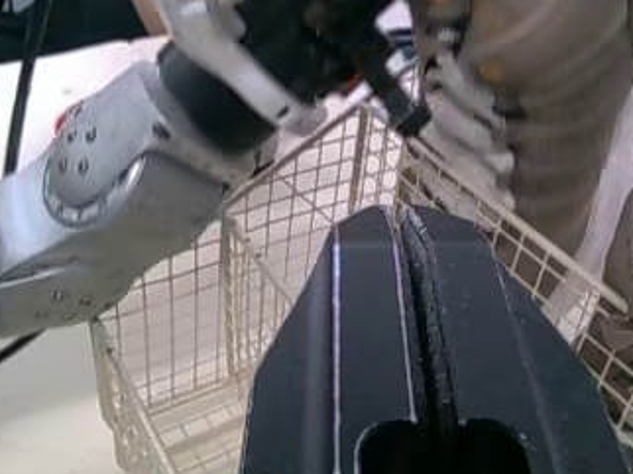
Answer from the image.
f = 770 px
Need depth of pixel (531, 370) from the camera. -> 6.8 cm
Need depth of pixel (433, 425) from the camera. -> 6.5 cm
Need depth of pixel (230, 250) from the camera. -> 35.6 cm
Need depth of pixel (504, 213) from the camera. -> 30.0 cm
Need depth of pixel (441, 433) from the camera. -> 6.4 cm
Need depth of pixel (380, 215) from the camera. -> 8.7 cm
